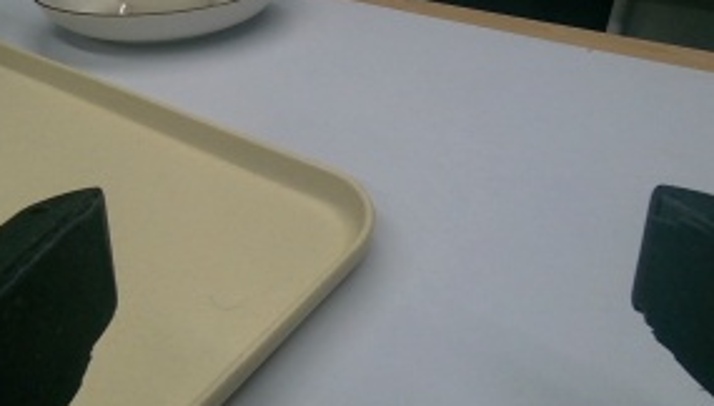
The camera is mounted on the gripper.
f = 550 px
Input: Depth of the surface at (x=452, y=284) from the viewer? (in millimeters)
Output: 186 millimeters, roughly.
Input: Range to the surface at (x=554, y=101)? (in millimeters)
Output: That's 294 millimeters.
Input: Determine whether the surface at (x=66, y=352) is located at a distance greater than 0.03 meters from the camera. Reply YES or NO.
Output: YES
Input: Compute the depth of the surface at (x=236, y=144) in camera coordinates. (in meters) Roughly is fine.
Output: The camera is 0.23 meters from the surface at (x=236, y=144).
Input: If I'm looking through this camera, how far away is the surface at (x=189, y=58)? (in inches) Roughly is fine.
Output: Looks like 13 inches.
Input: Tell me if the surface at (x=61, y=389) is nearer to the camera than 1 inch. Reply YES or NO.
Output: NO
